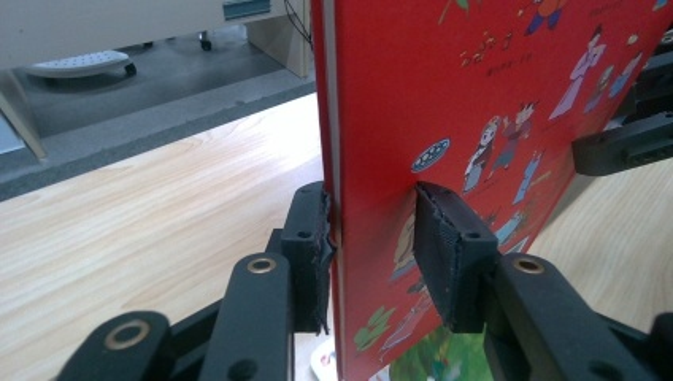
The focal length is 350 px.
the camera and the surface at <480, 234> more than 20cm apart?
nope
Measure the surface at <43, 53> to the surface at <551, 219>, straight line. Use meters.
roughly 1.464m
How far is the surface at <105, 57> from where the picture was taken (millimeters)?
roughly 1629mm
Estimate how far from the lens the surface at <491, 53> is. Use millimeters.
roughly 88mm
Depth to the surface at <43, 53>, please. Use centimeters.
roughly 110.2cm
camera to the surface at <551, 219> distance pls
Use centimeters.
roughly 35.8cm
